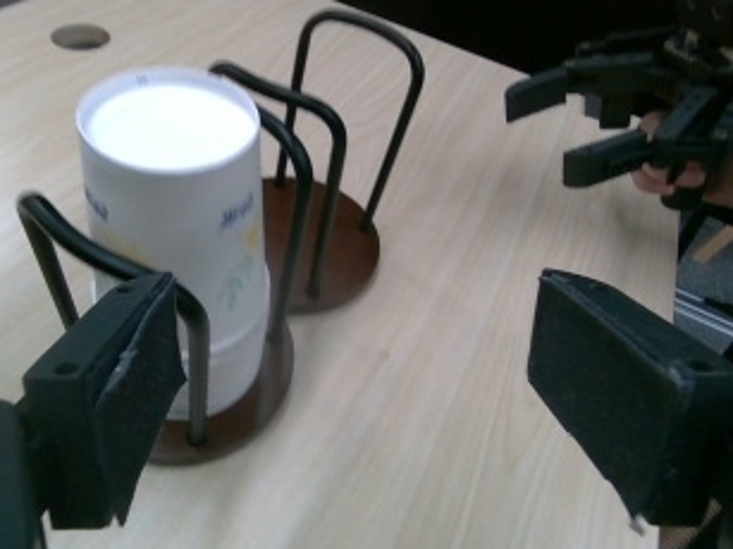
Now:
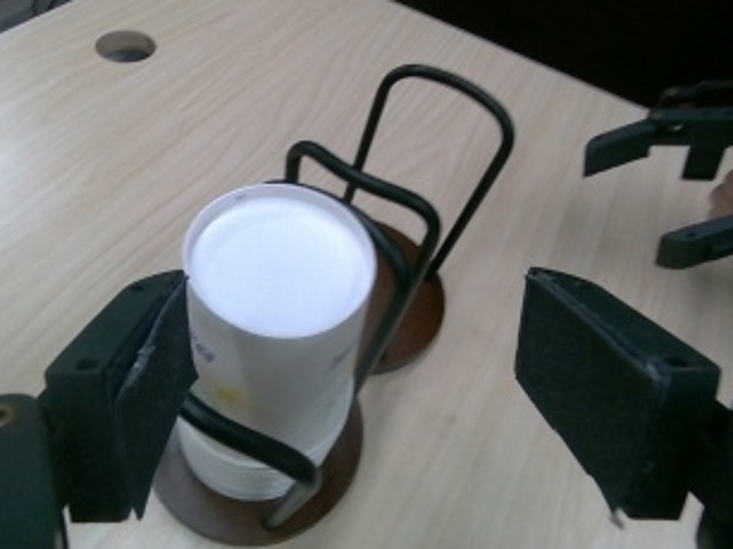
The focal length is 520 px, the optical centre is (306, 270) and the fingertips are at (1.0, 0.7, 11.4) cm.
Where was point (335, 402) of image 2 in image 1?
[239, 282]
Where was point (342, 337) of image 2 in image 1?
[230, 184]
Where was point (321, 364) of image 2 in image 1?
[210, 215]
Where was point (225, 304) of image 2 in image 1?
[114, 151]
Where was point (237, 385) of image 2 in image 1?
[132, 240]
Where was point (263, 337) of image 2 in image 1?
[146, 174]
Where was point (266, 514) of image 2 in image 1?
[188, 429]
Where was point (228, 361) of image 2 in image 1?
[121, 214]
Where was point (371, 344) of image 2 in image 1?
[290, 260]
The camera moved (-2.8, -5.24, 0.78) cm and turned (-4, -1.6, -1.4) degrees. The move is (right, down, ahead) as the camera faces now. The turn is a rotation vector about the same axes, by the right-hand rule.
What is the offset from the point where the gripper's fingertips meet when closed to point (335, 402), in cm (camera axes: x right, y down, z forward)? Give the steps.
Match in image 1: (239, 282)
Lens distortion: small
Without the rotation = (239, 282) rotated by (4, 1.6, 1.4) degrees = (254, 244)
Disparity in y = 244 - 402 = -158 px
Pixels from centre = 244 - 270 = -26 px
Depth = (focal length * move down - pixels from centre * move ahead) / disparity = (520 * (-5.24) - (-26) * 0.78) / (-158) = (-2724.8 - (-20.28)) / (-158) = -2704.52 / (-158) = 17.1 cm
Right of the camera = (x - centre x) * depth / focal length = (335 - 306) * 17.1 / 520 = 1.0 cm
Down from the camera = (y - centre y) * depth / focal length = (402 - 270) * 17.1 / 520 = 4.3 cm
Offset = (right, down, depth) - fingertips = (1.0, 4.3, 17.1) - (1.0, 0.7, 11.4) = (0.0, 3.6, 5.7) cm
Between the fingers? no
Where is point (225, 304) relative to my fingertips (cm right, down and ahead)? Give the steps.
Match in image 1: (114, 151)
Lens distortion: small
Without the rotation = (114, 151) rotated by (4, 1.6, 1.4) degrees = (130, 109)
Disparity in y = 109 - 304 = -195 px
Pixels from centre = 109 - 270 = -161 px
Depth = (focal length * move down - pixels from centre * move ahead) / disparity = (520 * (-5.24) - (-161) * 0.78) / (-195) = (-2724.8 - (-125.58)) / (-195) = -2599.22 / (-195) = 13.3 cm
Right of the camera = (x - centre x) * depth / focal length = (225 - 306) * 13.3 / 520 = -2.1 cm
Down from the camera = (y - centre y) * depth / focal length = (304 - 270) * 13.3 / 520 = 0.9 cm
Offset = (right, down, depth) - fingertips = (-2.1, 0.9, 13.3) - (1.0, 0.7, 11.4) = (-3.1, 0.2, 1.9) cm
Between the fingers? no
